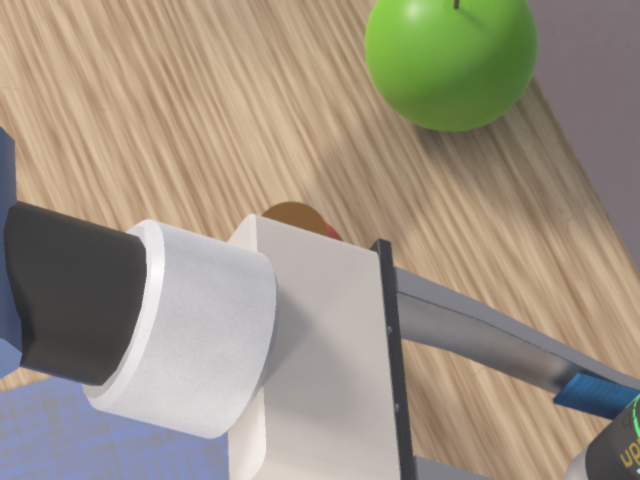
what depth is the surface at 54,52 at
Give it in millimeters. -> Roughly 972 mm.
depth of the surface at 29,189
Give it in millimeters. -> Estimated at 946 mm.
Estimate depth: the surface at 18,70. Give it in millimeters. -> I'd say 969 mm.
